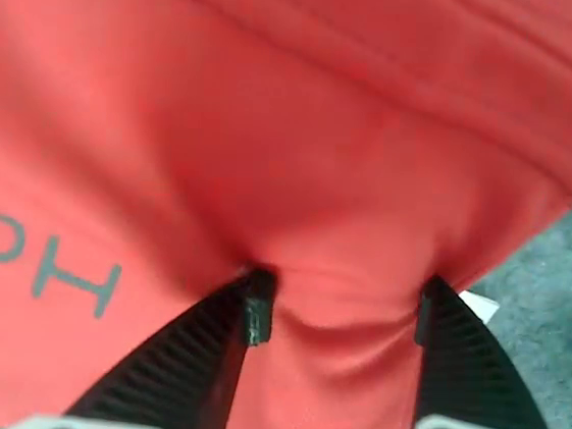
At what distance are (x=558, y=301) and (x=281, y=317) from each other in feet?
0.236

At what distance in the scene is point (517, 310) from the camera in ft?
0.404

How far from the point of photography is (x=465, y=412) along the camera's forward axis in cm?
8.0

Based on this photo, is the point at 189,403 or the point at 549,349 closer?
the point at 189,403

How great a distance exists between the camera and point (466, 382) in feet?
0.284

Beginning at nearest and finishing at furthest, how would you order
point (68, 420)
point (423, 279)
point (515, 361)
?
1. point (68, 420)
2. point (423, 279)
3. point (515, 361)

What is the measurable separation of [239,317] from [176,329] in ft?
0.050

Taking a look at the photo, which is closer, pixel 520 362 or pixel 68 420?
pixel 68 420

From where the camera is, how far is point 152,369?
0.298ft

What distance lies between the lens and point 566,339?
130mm

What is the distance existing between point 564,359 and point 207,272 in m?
0.106

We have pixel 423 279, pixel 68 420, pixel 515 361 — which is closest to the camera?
pixel 68 420

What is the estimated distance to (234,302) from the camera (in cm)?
11.4

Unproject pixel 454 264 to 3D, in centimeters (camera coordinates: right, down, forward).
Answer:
(4.1, 1.2, 11.4)

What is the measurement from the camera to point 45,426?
0.072 metres

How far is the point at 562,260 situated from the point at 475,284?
2.1cm

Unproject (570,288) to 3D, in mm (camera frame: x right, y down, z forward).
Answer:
(72, 19, 119)

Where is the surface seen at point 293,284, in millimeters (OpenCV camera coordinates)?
(2, 18, 120)

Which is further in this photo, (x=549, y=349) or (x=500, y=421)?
(x=549, y=349)

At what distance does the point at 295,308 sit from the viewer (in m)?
0.123

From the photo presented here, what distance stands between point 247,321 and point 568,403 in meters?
0.110

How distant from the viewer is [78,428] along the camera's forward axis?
0.072m
